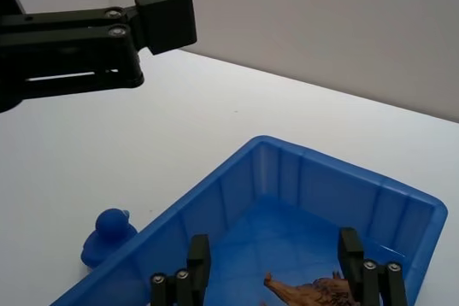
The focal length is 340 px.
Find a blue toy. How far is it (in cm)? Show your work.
Pixel: (113, 232)
Edges: (81, 254), (129, 214)
Size in the image = √((129 - 81)² + (254 - 214)²) = 62 px
Actual size ≈ 5.3 cm
Depth = focal length · actual size / size in the image = 340 · 5.3 / 62 = 29.1 cm
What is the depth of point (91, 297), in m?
0.21
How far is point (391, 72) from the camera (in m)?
0.49
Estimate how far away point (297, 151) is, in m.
0.31
